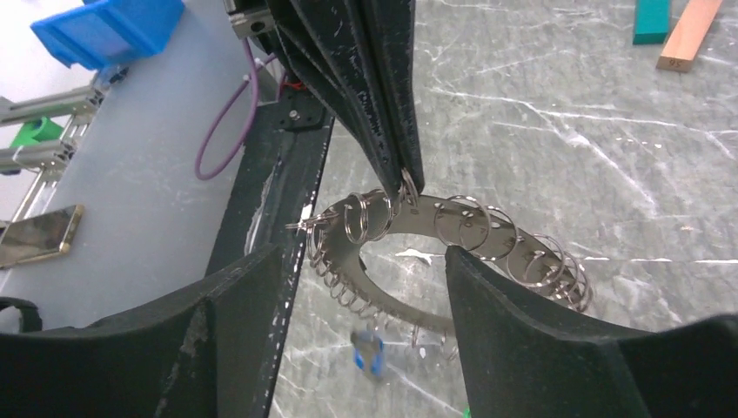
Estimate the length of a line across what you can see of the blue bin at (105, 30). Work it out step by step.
Physical span ≈ 22.9 cm
Opposite edges: (36, 35), (171, 35)
Span in pixels = 171 - 36 = 135 px
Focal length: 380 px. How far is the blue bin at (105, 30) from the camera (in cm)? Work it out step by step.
Distance = focal length × physical span / span in pixels = 380 × 22.9 / 135 = 64.5 cm
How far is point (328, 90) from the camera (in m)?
0.155
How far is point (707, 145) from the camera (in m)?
0.303
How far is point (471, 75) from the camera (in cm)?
41.9
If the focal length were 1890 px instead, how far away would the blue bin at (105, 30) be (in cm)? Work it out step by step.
Distance = focal length × physical span / span in pixels = 1890 × 22.9 / 135 = 320.6 cm
